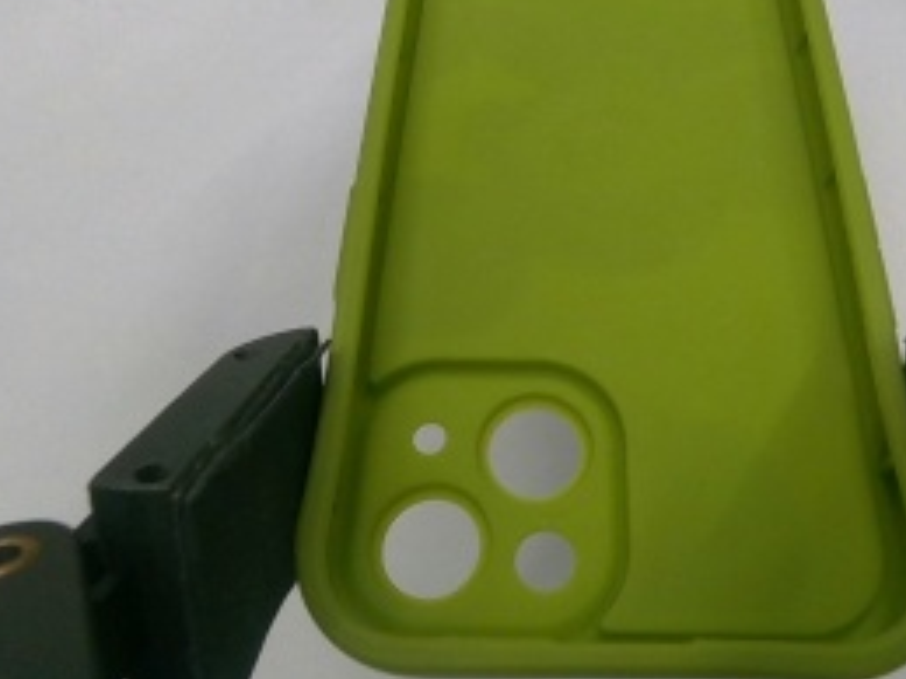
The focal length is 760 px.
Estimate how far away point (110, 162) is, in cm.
25.2
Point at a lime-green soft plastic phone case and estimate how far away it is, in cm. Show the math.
Pixel: (613, 292)
Endpoints: (337, 294), (886, 294)
Size in pixels = 886 − 337 = 549 px
True size ≈ 6.8 cm
Depth = focal length × true size / size in pixels = 760 × 6.8 / 549 = 9.4 cm
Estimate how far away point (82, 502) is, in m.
0.196
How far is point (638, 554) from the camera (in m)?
0.084
